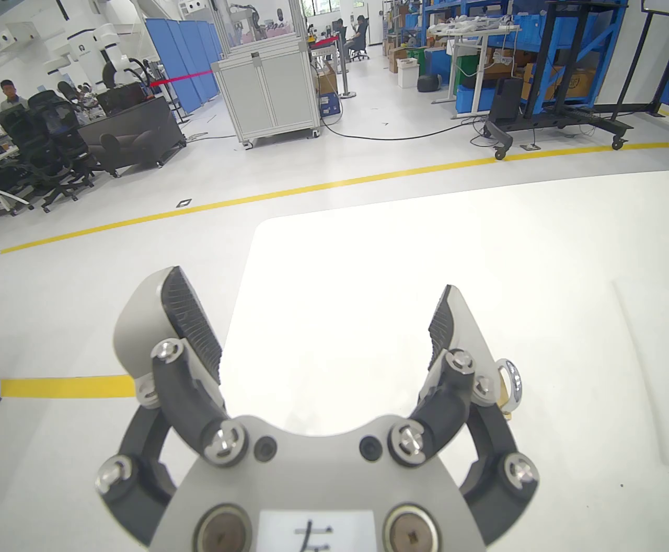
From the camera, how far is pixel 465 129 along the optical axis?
7.441 ft

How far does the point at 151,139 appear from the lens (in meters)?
2.91

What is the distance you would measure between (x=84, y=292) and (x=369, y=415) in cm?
207.5

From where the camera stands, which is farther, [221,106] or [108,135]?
[221,106]

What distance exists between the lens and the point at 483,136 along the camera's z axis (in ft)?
6.95

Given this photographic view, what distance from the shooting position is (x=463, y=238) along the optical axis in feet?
1.19

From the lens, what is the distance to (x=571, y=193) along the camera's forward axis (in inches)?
15.25

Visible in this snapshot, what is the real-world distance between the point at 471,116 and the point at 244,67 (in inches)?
91.00

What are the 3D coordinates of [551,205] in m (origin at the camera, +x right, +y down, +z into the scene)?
(0.357, -0.112, 0.377)

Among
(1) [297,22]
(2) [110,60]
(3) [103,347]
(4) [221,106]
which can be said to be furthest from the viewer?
(4) [221,106]

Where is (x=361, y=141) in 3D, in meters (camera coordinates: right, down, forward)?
(0.353, -1.328, 2.443)

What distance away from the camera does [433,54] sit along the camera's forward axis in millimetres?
3369

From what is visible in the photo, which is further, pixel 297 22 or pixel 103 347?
pixel 297 22

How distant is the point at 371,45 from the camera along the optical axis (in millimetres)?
6429

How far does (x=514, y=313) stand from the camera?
27.1 centimetres

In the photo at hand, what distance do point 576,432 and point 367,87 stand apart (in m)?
4.99

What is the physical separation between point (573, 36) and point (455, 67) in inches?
54.48

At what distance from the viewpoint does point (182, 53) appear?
503.3cm

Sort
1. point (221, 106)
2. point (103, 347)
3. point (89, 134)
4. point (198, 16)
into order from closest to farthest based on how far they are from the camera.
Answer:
point (103, 347) → point (89, 134) → point (221, 106) → point (198, 16)

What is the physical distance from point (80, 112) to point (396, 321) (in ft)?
14.59

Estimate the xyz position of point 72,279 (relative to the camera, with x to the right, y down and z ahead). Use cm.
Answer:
(-179.5, 2.4, 167.0)

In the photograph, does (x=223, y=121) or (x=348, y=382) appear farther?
(x=223, y=121)

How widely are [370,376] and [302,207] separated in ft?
5.43
